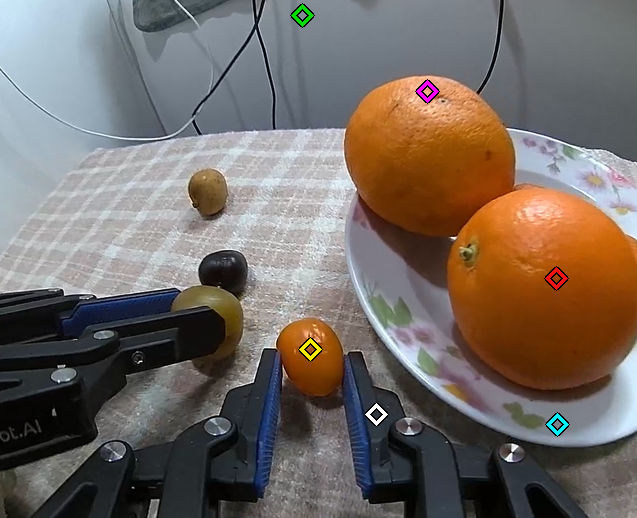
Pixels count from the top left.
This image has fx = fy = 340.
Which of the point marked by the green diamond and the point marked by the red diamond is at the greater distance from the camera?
The point marked by the green diamond
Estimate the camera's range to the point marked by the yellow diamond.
Approximately 11.4 cm
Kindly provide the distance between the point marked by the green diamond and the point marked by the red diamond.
Approximately 40.2 cm
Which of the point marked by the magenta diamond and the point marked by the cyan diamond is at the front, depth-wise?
The point marked by the cyan diamond
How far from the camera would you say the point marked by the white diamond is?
Approximately 8.2 cm
